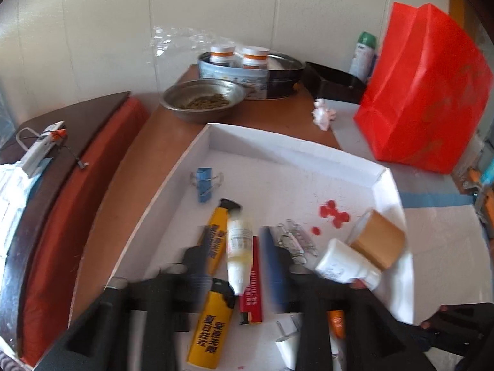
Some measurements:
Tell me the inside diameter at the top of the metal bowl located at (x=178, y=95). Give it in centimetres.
14 cm
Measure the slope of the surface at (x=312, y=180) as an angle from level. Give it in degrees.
1 deg
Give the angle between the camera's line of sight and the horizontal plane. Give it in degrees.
49 deg
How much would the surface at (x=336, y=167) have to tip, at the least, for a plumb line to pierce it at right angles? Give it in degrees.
82 deg
